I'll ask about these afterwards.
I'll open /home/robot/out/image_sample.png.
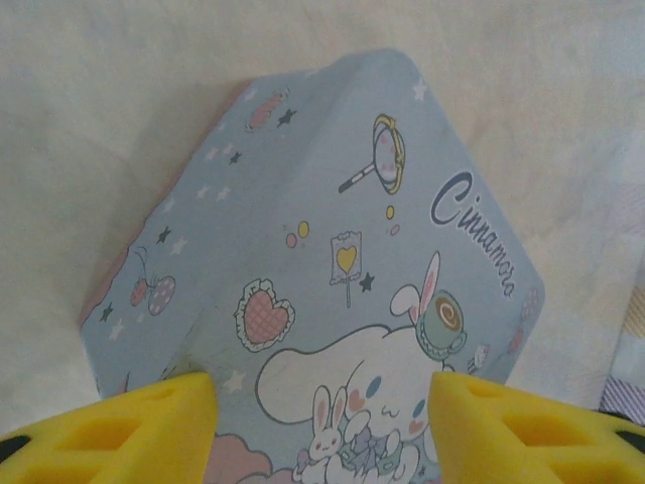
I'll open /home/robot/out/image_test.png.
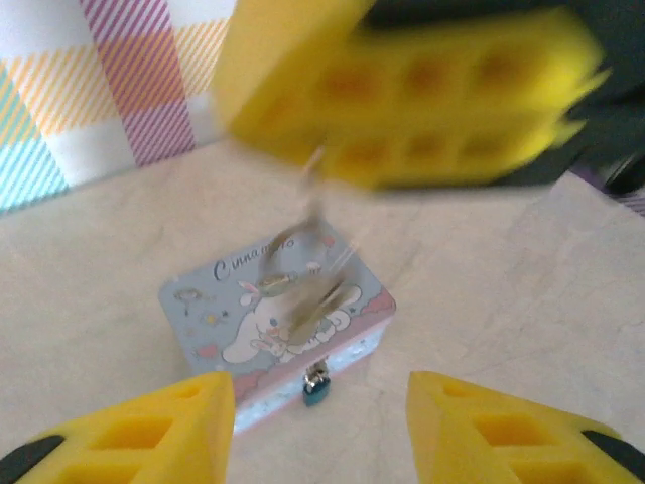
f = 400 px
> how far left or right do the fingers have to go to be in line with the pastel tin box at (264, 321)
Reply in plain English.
From here, 0.043 m to the left.
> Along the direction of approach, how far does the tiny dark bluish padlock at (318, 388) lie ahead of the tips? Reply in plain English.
About 0.180 m along the axis.
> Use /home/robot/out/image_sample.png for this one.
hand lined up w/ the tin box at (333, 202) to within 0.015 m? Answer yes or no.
No.
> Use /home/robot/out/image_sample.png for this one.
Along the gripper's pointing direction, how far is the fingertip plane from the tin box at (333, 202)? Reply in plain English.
0.029 m ahead.
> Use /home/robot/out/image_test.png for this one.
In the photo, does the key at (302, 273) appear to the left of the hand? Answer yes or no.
Yes.
